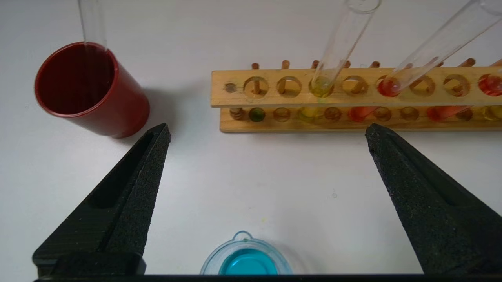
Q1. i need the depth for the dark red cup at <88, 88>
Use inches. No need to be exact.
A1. 12 inches

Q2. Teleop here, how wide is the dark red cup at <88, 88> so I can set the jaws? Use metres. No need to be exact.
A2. 0.08 metres

